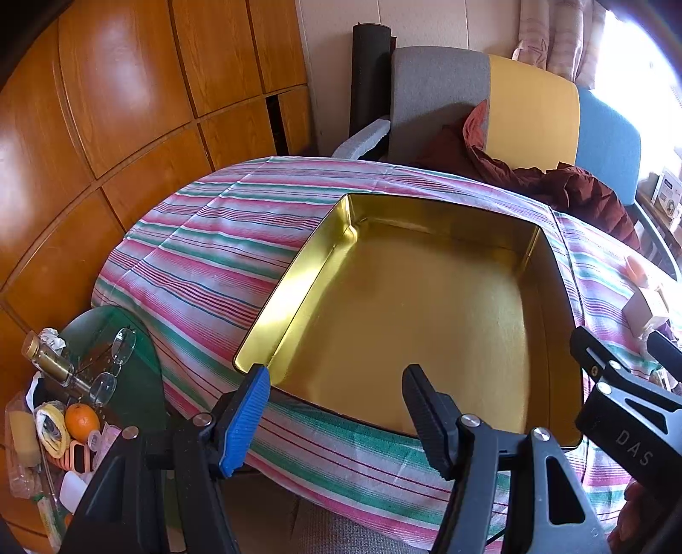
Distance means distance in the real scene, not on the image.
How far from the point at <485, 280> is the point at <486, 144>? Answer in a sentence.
I get 0.805 m.

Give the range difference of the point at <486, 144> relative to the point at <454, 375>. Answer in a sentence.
It's 0.515 m deeper.

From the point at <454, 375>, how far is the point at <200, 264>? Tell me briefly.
Estimated: 0.361 m.

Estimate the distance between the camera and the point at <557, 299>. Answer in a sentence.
It's 0.196 m away.

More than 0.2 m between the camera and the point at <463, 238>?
yes

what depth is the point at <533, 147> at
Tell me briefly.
Somewhere near 0.631 m.

